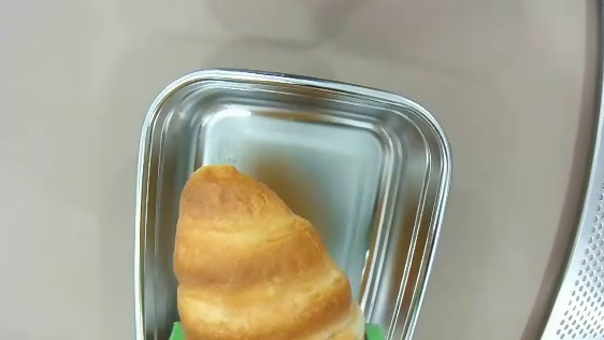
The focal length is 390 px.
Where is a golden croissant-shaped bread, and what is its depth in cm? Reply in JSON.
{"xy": [271, 316], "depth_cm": 10.7}
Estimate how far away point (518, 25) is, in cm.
18.1
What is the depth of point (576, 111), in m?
0.193
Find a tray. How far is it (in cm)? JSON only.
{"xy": [355, 157], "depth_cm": 20.1}
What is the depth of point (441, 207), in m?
0.153
